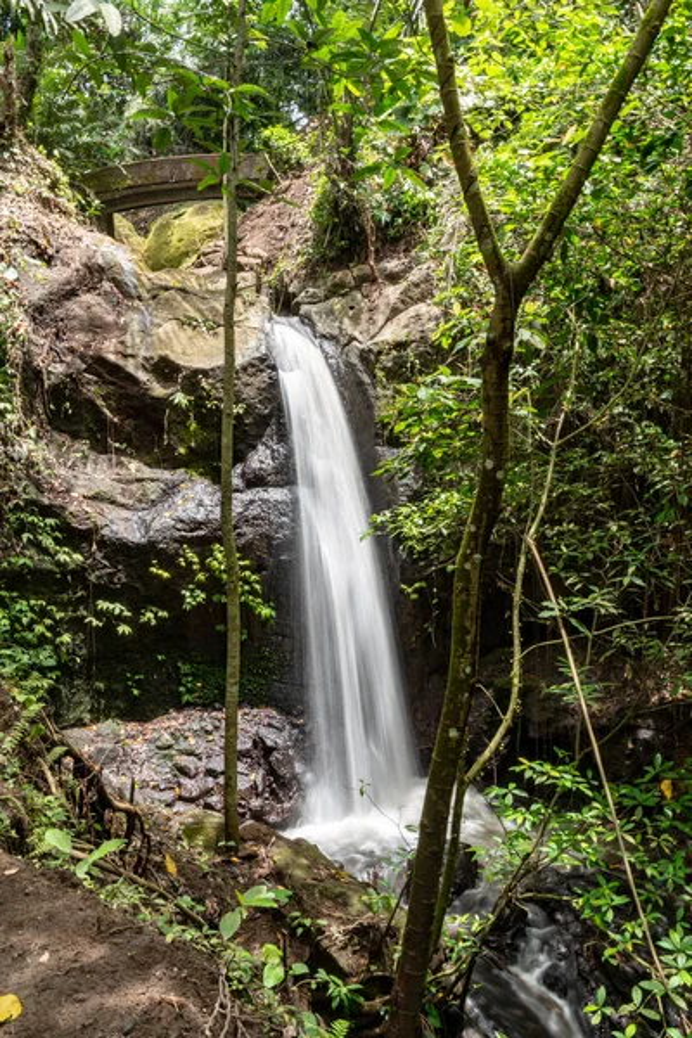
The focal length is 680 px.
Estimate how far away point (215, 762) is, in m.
6.596
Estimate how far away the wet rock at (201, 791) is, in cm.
627.3
